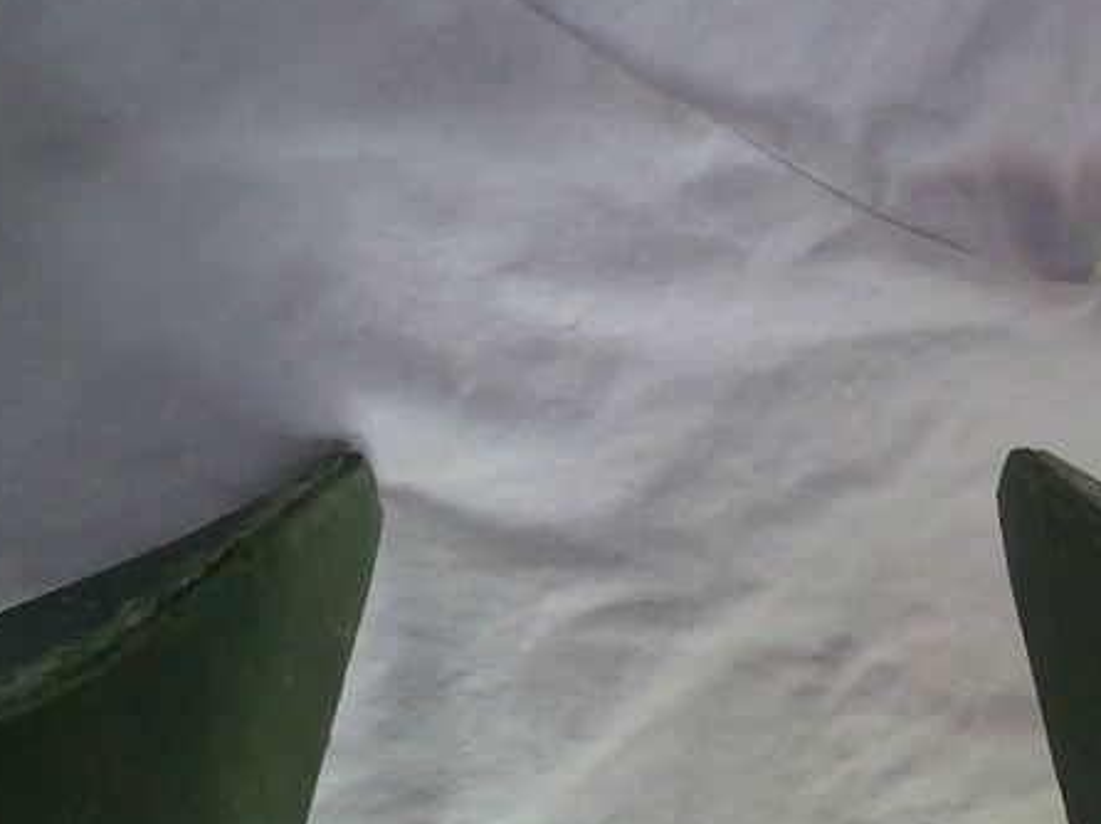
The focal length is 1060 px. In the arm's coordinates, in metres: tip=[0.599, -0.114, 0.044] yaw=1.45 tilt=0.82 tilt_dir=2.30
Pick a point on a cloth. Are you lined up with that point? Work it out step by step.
Cloth: pixel (522, 117)
Spot straight below the gripper: (584, 410)
Error right in the picture ~ -0.010 m
Error up in the picture ~ 0.047 m
Picture right, in the arm's axes = (cos(yaw), sin(yaw)) = (cos(1.45), sin(1.45)) = (0.121, 0.993)
Picture up, in the arm's axes = (-sin(yaw), cos(yaw)) = (-0.993, 0.121)
Move = error right * picture right + error up * picture up = -0.010 * (0.121, 0.993) + 0.047 * (-0.993, 0.121) = (-0.048, -0.004) m
Goal = tip + move = (0.599, -0.114) + (-0.048, -0.004) = (0.551, -0.118) m
Distance to move = sqrt((-0.048)**2 + (-0.004)**2) = 0.048 m
Lined up (within 0.02 m)? 0.048 >= 0.02, so no
